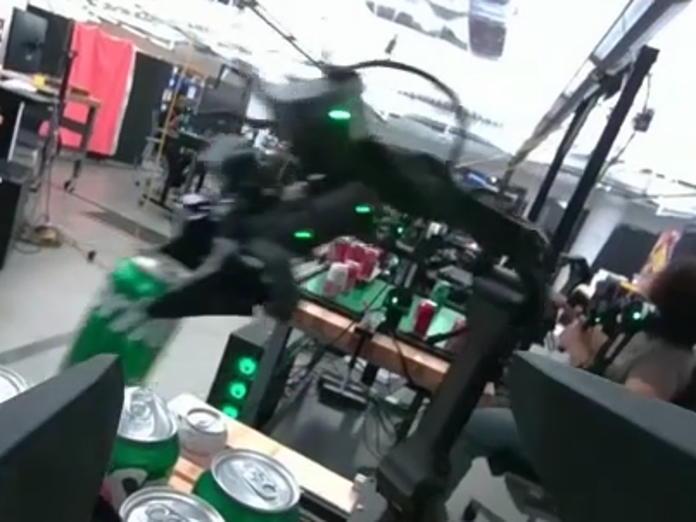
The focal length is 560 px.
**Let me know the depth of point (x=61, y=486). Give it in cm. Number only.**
7.5

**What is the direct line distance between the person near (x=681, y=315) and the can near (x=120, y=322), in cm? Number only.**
179.4

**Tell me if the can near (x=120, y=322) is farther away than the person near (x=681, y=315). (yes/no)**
no

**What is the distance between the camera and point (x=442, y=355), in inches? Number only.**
73.5

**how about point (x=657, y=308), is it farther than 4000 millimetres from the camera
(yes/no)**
no

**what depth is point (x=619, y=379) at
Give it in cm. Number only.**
181.9

